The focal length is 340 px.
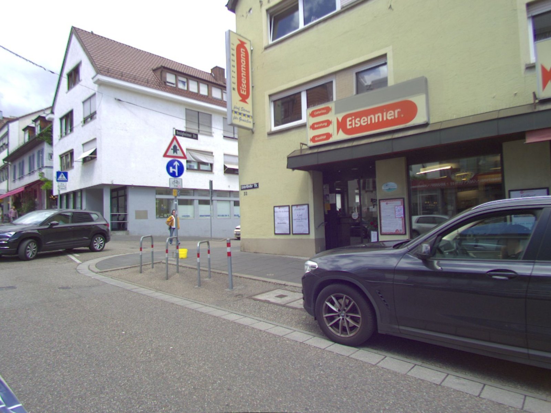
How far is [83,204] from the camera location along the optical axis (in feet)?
71.0

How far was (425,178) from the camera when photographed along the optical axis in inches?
386

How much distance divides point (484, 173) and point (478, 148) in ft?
18.5

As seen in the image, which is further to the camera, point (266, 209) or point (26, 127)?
point (26, 127)

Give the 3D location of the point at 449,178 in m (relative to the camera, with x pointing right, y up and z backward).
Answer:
(5.85, 0.91, -11.87)

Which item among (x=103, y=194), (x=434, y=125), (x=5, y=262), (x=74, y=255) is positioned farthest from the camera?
(x=103, y=194)

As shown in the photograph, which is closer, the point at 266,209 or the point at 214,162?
the point at 266,209

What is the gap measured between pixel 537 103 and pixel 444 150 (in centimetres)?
180

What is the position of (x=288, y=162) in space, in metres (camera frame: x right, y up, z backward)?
(0.41, 1.32, -10.66)

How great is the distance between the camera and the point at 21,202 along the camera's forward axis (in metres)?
32.3

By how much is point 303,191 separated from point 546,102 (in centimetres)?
577

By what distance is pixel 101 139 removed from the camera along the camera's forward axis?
19236mm

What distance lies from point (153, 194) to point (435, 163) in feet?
57.8

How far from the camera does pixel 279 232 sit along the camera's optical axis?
1086cm

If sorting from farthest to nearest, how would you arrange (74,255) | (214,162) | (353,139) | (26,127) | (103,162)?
(26,127) > (214,162) > (103,162) > (74,255) > (353,139)

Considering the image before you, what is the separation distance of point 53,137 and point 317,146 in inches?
950

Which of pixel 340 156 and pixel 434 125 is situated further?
pixel 340 156

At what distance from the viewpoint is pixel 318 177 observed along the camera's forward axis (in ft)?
33.7

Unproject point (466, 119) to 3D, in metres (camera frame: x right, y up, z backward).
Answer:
(3.66, 1.61, -6.76)

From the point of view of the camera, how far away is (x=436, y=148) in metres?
7.74

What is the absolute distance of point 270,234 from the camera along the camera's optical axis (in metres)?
11.1

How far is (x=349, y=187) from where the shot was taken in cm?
1430

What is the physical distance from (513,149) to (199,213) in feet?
65.2
